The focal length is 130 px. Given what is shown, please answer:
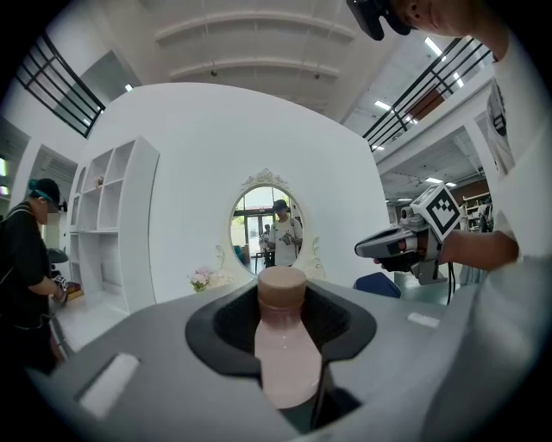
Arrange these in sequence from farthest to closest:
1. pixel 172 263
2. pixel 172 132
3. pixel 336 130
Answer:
pixel 336 130, pixel 172 132, pixel 172 263

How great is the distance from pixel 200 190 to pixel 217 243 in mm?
366

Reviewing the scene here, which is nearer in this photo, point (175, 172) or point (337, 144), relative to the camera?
point (175, 172)

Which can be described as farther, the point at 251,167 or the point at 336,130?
the point at 336,130

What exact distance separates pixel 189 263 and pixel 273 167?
835 mm

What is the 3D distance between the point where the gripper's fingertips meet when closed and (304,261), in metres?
0.700

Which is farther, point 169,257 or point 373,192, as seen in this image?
point 373,192

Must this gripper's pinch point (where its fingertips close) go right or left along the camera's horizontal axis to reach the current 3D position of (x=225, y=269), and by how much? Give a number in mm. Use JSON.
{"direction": "left", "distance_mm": 309}

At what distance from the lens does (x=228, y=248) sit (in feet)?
2.375

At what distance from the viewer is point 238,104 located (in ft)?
3.107

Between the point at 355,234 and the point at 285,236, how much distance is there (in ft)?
1.696

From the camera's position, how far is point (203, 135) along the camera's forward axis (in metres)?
0.844

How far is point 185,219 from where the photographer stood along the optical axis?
73.5cm

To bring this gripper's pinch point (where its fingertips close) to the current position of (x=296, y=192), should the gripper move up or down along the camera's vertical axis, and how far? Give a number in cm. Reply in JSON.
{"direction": "up", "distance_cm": 23.3}

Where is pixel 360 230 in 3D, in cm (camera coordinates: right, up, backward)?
(61.4, -8.5, -86.9)

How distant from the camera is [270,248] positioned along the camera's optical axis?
0.826 metres

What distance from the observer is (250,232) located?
820 mm

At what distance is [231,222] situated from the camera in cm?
78.7

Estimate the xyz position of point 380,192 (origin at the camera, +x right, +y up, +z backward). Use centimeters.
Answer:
(95.9, 25.4, -100.9)

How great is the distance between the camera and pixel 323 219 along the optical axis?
0.831 m

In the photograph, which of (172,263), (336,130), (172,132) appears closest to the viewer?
(172,263)

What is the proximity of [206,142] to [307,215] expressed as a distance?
91.5 cm

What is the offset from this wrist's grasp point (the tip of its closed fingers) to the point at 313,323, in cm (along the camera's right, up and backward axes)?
(2.1, -3.1, 2.3)

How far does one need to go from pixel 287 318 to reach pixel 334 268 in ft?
2.662

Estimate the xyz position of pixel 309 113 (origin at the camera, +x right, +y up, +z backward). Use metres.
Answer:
(0.313, 1.038, -1.051)

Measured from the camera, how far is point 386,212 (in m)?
0.974

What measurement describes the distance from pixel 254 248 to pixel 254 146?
0.715 m
